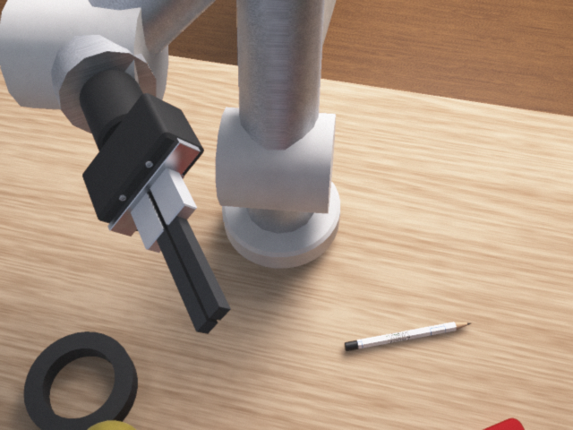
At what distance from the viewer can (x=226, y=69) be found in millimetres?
984

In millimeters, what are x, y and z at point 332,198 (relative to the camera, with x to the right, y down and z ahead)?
(56, -20, 813)

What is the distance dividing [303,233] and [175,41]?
148.9cm

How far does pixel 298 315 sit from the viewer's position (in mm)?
769

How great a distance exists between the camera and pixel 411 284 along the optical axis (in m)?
0.786

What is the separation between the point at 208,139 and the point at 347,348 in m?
0.352

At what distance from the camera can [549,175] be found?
865 mm

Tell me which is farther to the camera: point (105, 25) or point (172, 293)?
point (172, 293)

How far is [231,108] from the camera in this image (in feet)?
2.371

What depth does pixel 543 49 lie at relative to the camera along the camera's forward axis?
2047 mm

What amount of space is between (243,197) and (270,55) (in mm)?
157

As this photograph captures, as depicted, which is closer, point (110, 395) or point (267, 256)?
point (110, 395)

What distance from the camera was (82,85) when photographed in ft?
1.836

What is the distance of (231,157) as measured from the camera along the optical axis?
27.08 inches

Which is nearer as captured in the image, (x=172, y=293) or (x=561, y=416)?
(x=561, y=416)

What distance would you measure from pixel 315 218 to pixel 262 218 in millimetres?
68

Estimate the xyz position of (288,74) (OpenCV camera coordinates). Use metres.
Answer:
(0.002, -0.134, 0.641)
